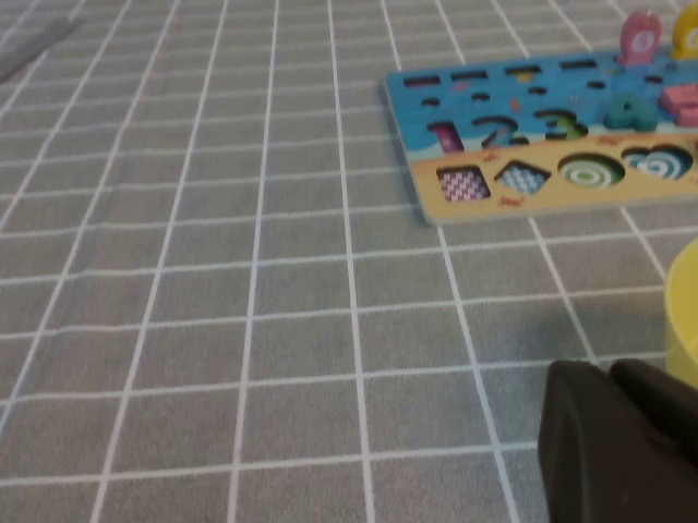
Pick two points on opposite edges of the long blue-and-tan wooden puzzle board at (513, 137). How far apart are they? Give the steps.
Physical span ≈ 15.9 cm
Endpoints: (405, 149), (674, 120)
Apparent span = √((674 − 405)² + (149 − 120)²) = 271 px
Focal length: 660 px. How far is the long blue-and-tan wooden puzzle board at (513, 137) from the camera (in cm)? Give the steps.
Distance from the camera = focal length × physical span / apparent span = 660 × 15.9 / 271 = 38.7 cm
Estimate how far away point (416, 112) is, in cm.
42.3
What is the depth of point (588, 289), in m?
0.298
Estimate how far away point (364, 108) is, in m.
0.439
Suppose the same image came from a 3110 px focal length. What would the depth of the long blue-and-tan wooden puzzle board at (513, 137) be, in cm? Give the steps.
Distance from the camera = focal length × physical span / apparent span = 3110 × 15.9 / 271 = 182.5 cm
